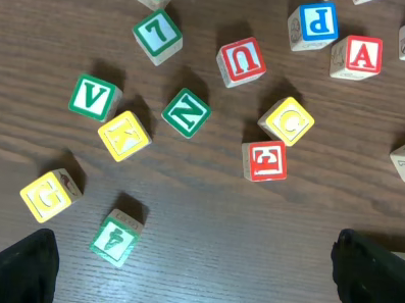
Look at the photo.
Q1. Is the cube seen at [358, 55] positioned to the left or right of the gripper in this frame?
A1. Right, as far as I can tell.

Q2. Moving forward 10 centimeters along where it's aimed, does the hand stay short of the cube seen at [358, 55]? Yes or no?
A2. yes

